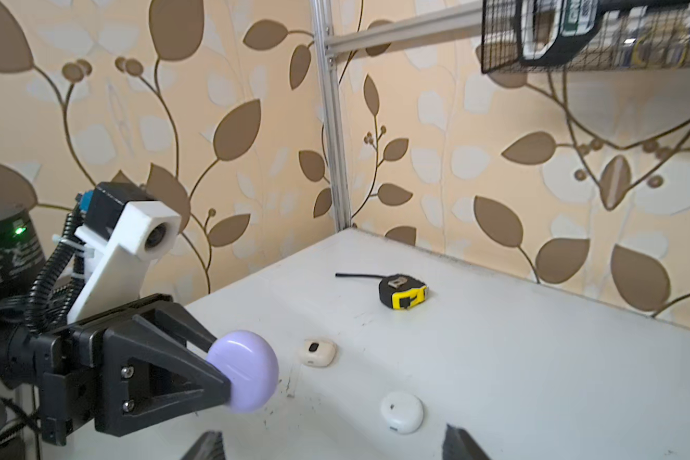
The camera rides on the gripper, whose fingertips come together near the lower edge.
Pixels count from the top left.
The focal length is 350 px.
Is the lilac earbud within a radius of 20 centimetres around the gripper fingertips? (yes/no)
Yes

